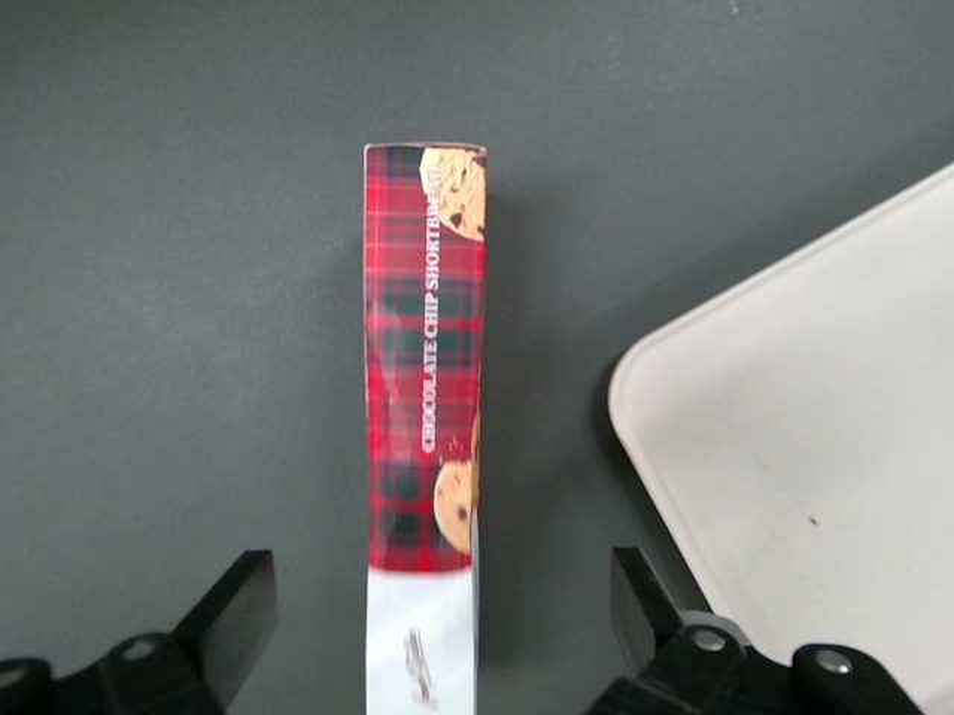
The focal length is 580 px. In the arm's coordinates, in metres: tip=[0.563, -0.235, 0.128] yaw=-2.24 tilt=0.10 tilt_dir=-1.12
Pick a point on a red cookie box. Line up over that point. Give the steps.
Red cookie box: at (425, 388)
Where the gripper would land: (440, 513)
Error right in the image ≈ -0.004 m
Error up in the image ≈ 0.043 m
Image right, in the arm's axes = (cos(yaw), sin(yaw)) = (cos(-2.24), sin(-2.24)) = (-0.620, -0.784)
Image up, in the arm's axes = (-sin(yaw), cos(yaw)) = (0.784, -0.620)
Move = error right · image right + error up · image up = -0.004 · (-0.620, -0.784) + 0.043 · (0.784, -0.620) = (0.036, -0.024) m
Goal = tip + move = (0.563, -0.235) + (0.036, -0.024) = (0.599, -0.259) m
Length of the move = √(0.036² + (-0.024)²) = 0.043 m
Lined up before the move (within 0.02 m)? 0.043 ≥ 0.02, so no
